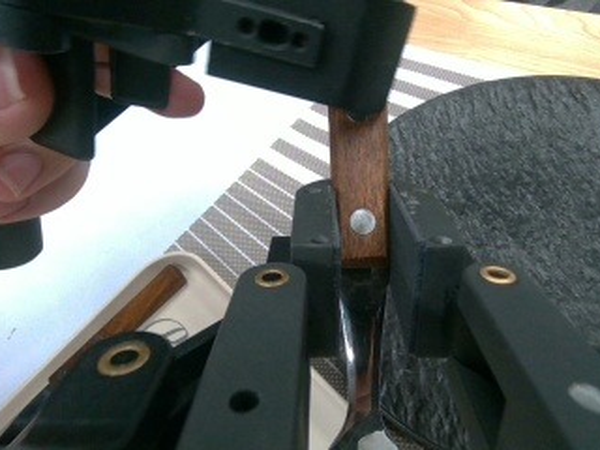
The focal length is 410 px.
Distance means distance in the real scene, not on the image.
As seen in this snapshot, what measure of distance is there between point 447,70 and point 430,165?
104mm

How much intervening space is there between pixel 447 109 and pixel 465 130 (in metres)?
0.018

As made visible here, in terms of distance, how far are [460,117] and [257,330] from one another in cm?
22.1

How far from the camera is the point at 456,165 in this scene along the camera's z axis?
229 mm

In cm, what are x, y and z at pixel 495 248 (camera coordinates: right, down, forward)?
(9.8, 1.2, 19.6)

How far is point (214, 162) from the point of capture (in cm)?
33.4

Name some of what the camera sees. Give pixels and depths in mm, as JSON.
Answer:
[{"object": "brown wooden handle", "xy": [360, 160], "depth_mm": 85}]

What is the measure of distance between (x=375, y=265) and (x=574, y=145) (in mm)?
181

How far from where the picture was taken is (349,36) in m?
0.081

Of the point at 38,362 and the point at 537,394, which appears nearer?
the point at 537,394

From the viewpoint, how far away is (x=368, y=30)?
0.081 meters

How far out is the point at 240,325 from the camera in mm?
62

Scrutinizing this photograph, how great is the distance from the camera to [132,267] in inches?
11.93

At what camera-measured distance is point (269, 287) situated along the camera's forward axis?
0.231ft

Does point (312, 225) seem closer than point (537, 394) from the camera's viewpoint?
No

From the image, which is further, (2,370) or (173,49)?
(2,370)

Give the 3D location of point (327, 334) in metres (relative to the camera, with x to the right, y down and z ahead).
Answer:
(0.005, 0.021, 0.079)

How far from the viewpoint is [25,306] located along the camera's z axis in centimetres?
32.0
